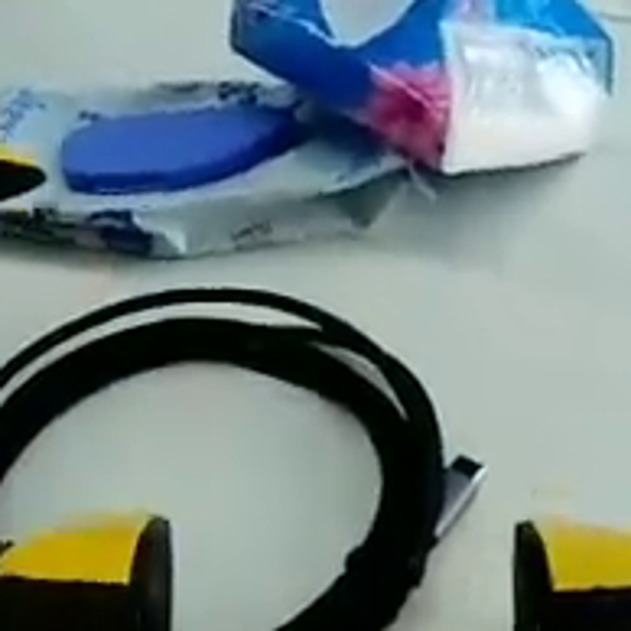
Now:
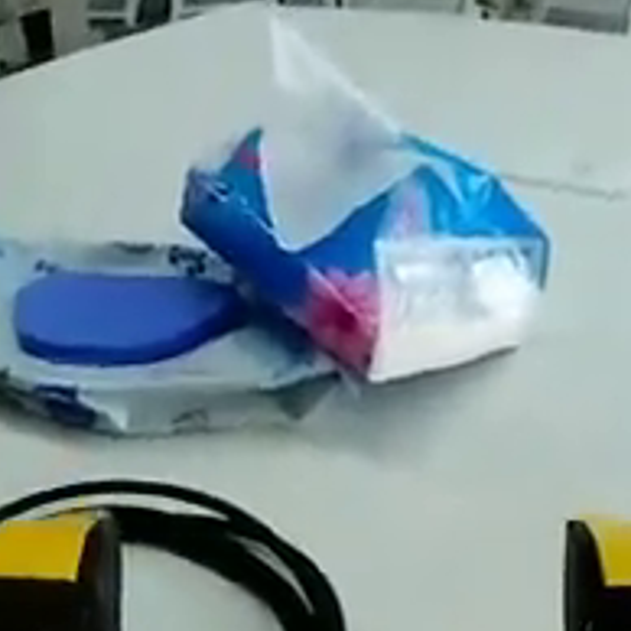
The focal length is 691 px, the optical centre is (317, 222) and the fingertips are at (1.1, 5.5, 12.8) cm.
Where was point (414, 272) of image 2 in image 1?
[482, 54]
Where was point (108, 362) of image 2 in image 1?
[162, 188]
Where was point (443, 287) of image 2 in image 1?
[512, 75]
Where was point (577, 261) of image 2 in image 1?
out of view
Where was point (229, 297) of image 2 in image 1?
[284, 120]
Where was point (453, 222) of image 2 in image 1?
[517, 13]
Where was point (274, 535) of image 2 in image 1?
[356, 333]
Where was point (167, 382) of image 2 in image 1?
[226, 194]
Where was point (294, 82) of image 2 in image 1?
out of view
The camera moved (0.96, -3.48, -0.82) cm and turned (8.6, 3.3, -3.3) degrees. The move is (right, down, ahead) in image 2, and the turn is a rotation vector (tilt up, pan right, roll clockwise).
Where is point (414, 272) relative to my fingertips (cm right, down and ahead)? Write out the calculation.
Same point in image 1: (482, 54)
Lens distortion: small
With the camera's turn undone = (482, 54) rotated by (-8.6, -3.3, 3.3) degrees = (443, 170)
Disparity in y = 170 − 272 = -102 px
Pixels from centre = 170 − 222 = -52 px
Depth = (focal length × move down − pixels from centre × move ahead) ÷ disparity = (691 × (-3.48) − (-52) × (-0.82)) ÷ (-102) = (-2404.68 − 42.64) ÷ (-102) = -2447.32 ÷ (-102) = 24.0 cm
Right of the camera = (x − centre x) × depth ÷ focal length = (414 − 317) × 24.0 ÷ 691 = 3.4 cm
Down from the camera = (y − centre y) × depth ÷ focal length = (272 − 222) × 24.0 ÷ 691 = 1.7 cm
From the fingertips = (right, down, depth) − fingertips = (3.4, 1.7, 24.0) − (1.1, 5.5, 12.8) = (2.3, -3.8, 11.2) cm
Is that point where the fingertips would close? no
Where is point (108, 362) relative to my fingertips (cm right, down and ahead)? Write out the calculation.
Same point in image 1: (162, 188)
Lens distortion: too large to triangulate
Depth ≈ 26.7 cm
Right of the camera ≈ -8.5 cm
Down from the camera ≈ 5.7 cm
From the fingertips = (right, down, depth) − fingertips = (-8.5, 5.7, 26.7) − (1.1, 5.5, 12.8) = (-9.6, 0.2, 13.9) cm
Is that point where the fingertips would close? no
